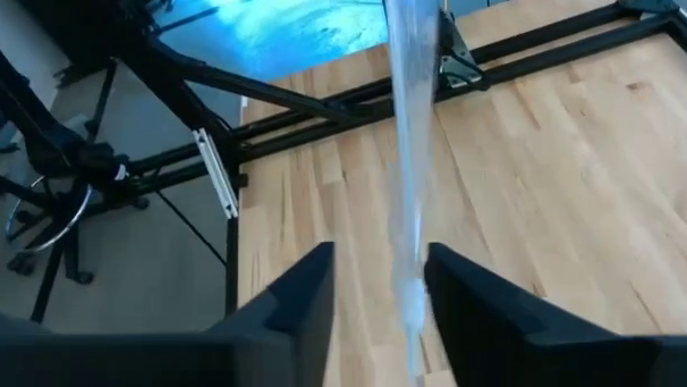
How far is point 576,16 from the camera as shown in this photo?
0.596m

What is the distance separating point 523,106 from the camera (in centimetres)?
55.7

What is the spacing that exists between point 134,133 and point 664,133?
7.301ft

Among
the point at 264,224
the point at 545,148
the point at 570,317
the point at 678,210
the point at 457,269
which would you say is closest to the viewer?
the point at 570,317

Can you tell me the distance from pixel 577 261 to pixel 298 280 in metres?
0.459

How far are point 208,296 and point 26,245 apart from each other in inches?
41.07

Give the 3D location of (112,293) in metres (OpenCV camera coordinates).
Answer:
(-0.969, 0.419, 1.543)

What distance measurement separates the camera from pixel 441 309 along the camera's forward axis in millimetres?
92

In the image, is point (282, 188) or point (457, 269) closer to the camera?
point (457, 269)

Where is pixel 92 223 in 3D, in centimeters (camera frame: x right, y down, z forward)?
(-121.2, 14.2, 177.6)

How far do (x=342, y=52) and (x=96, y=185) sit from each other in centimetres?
150.5

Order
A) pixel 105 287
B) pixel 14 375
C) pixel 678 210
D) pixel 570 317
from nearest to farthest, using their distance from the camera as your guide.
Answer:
pixel 14 375, pixel 570 317, pixel 678 210, pixel 105 287

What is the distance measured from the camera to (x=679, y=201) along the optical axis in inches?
16.92

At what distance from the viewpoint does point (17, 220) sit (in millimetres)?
1816

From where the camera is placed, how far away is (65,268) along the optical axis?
1.693 meters

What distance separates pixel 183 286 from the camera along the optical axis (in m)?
1.459

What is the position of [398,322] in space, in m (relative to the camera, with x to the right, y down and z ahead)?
(0.069, 0.161, 0.455)

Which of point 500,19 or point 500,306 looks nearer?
point 500,306

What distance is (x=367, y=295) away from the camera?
483mm

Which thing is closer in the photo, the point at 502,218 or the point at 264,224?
the point at 502,218

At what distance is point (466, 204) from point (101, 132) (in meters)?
2.284

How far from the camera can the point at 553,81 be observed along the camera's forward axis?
562 mm

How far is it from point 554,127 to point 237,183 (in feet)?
1.670
